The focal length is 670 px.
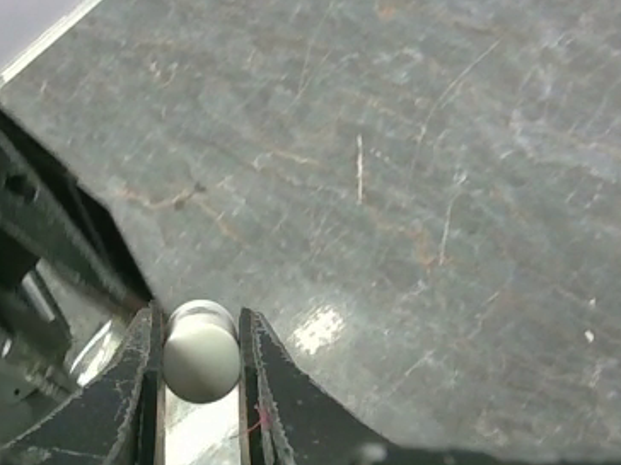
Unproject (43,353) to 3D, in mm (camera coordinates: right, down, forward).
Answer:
(-81, 37, 194)

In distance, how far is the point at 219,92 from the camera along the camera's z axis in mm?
684

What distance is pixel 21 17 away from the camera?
30.93 inches

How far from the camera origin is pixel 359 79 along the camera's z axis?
0.657 metres

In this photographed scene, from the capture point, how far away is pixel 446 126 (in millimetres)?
624

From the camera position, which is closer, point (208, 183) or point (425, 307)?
point (425, 307)

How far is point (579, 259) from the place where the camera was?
56.7cm

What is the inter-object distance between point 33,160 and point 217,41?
1.748 ft

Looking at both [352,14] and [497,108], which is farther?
[352,14]

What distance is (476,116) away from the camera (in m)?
0.622

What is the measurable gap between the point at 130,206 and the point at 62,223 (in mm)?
491

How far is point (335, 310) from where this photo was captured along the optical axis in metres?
0.589

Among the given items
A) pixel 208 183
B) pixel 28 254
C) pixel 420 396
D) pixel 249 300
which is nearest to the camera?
pixel 28 254

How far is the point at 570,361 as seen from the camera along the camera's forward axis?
543 mm

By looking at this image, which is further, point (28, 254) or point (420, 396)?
point (420, 396)

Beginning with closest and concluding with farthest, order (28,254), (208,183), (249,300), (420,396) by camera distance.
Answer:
(28,254) < (420,396) < (249,300) < (208,183)

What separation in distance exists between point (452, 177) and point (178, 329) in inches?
20.05

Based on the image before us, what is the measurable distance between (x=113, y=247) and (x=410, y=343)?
38.8cm

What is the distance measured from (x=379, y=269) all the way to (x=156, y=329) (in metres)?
0.474

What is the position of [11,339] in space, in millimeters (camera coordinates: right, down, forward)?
(-88, 32, 186)

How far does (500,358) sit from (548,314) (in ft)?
0.169

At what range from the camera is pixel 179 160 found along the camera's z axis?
668mm

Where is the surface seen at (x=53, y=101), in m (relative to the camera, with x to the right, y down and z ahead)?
(-0.291, -0.150, 0.726)
